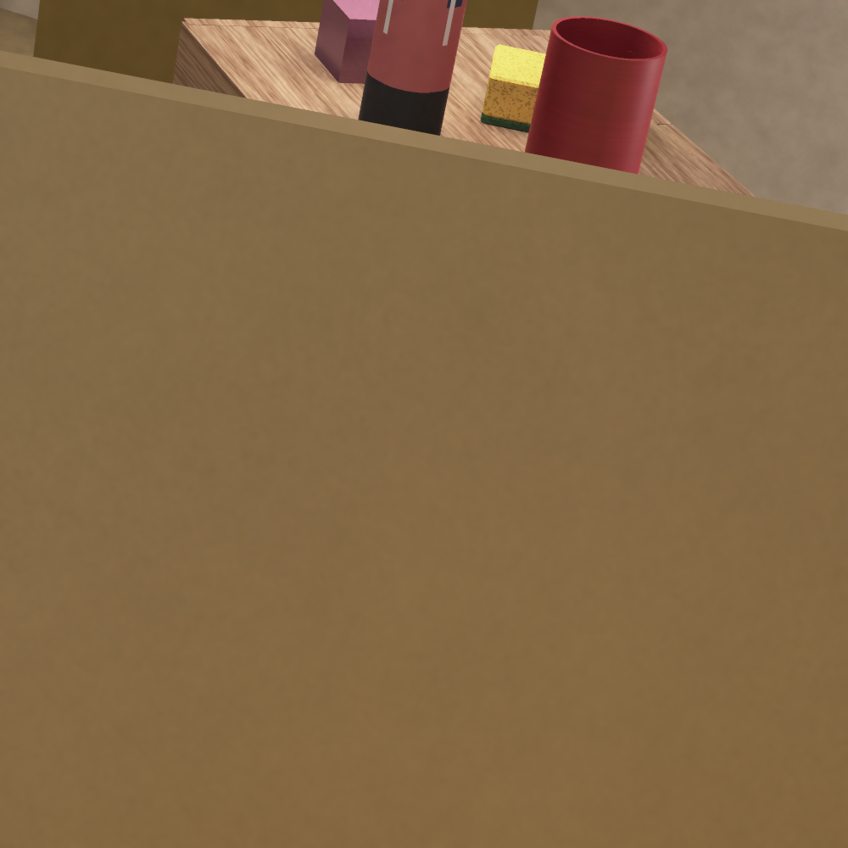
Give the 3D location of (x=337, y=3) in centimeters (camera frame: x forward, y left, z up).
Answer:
(192.3, 6.4, 31.2)

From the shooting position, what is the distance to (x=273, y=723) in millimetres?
1320

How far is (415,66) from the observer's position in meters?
1.808

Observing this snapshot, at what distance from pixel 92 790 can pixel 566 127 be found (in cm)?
64.1

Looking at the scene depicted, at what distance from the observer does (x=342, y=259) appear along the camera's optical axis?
1.200 metres

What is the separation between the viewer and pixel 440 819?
52.79 inches

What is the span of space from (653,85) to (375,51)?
0.654ft

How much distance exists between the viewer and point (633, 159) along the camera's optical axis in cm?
179.5

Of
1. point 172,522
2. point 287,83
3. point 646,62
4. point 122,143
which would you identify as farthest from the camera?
point 287,83

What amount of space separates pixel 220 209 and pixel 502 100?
28.64 inches

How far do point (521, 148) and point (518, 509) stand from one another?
0.661 metres

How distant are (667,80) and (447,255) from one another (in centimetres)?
347.9

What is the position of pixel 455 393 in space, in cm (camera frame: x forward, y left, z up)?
(122.8, -1.5, 1.5)

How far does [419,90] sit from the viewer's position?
5.962 feet

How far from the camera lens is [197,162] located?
1182 millimetres

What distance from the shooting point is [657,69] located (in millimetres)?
1767

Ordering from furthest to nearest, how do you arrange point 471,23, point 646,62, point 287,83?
point 471,23 > point 287,83 > point 646,62

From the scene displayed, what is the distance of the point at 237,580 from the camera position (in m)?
1.282

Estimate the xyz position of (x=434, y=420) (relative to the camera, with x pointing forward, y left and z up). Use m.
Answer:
(1.235, -0.005, 0.002)

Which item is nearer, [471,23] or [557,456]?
[557,456]

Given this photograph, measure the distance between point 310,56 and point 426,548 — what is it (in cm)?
77.5

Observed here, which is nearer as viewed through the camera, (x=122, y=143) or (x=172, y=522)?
(x=122, y=143)
